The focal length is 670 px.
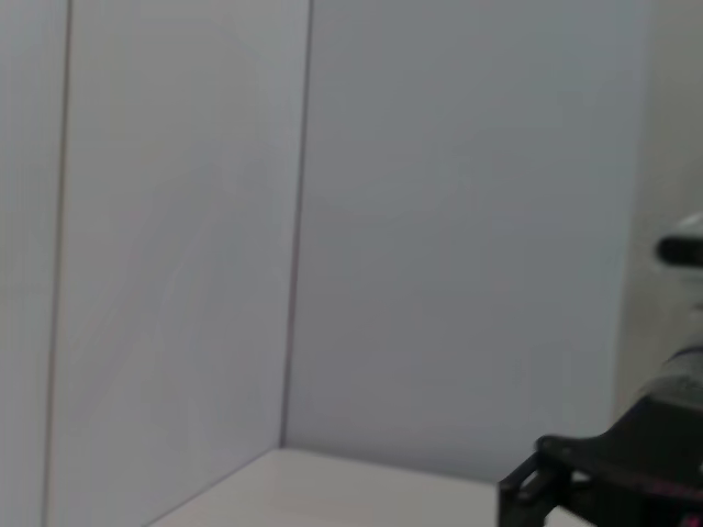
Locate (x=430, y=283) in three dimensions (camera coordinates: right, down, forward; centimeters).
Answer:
(9.8, 2.0, 76.2)

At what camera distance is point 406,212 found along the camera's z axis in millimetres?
759

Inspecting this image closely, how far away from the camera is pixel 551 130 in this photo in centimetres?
72.0

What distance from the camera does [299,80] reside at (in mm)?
746

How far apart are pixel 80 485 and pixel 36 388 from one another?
0.096m

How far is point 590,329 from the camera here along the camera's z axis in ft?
2.402

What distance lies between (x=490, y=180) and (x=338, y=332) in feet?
0.805

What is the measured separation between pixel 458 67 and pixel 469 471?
455mm

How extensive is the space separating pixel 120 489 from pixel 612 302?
20.54 inches

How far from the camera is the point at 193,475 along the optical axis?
632 mm

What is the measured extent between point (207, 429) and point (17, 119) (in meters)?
0.356

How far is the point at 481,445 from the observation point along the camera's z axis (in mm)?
767

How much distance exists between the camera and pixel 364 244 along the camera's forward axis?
773mm

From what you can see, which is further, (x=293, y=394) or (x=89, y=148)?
(x=293, y=394)

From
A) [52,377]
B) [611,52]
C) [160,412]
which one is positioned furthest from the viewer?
[611,52]

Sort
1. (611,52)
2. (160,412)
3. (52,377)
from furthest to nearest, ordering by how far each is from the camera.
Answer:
1. (611,52)
2. (160,412)
3. (52,377)

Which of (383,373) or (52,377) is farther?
(383,373)

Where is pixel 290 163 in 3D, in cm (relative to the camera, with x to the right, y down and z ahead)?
(-6.0, -11.6, 75.0)

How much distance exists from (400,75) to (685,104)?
322 millimetres

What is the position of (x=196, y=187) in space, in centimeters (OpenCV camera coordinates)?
(-12.8, -6.9, 57.9)

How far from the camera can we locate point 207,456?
65.1 cm

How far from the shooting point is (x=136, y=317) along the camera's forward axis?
52.2 centimetres

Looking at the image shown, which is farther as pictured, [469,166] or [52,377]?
[469,166]
